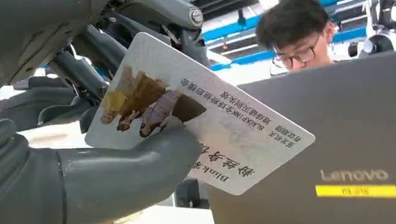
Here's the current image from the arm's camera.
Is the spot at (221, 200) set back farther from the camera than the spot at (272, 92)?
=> Yes.
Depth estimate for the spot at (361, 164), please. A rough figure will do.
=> About 277mm.
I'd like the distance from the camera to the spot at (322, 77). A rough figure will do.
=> About 280mm.
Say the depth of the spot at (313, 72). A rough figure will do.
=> About 283mm.
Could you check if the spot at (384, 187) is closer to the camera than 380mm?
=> Yes.
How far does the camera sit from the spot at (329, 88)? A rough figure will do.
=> About 279mm.
